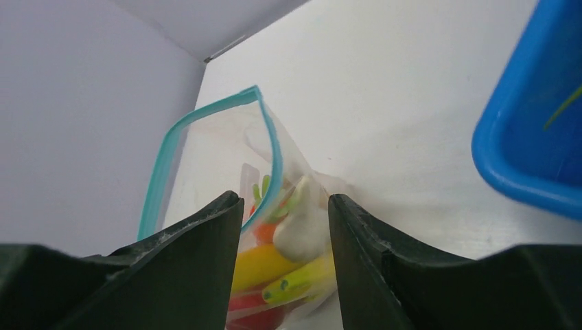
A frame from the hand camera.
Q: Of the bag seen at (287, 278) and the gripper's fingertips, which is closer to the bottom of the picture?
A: the bag seen at (287, 278)
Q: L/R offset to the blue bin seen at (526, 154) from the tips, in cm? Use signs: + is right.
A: 19.2
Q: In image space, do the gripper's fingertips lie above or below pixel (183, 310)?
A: above
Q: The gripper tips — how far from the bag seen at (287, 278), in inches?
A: 6.4
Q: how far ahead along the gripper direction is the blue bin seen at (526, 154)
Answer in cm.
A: 7.4
